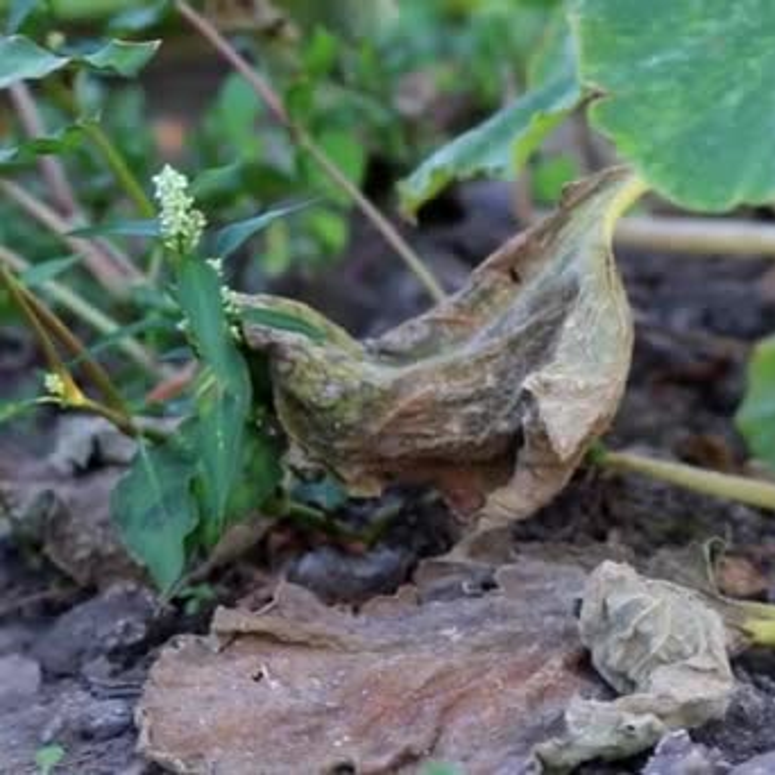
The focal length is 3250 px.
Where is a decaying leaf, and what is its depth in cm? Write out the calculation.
Position in the image: (467, 370)
Endpoints: (295, 443), (626, 302)
Apparent size = sqrt((626 - 295)**2 + (443 - 302)**2) = 360 px
Physical size ~ 10.5 cm
Depth = focal length * physical size / apparent size = 3250 * 10.5 / 360 = 94.8 cm
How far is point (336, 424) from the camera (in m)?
0.947
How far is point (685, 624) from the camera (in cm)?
87.5
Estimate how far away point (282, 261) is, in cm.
133.7
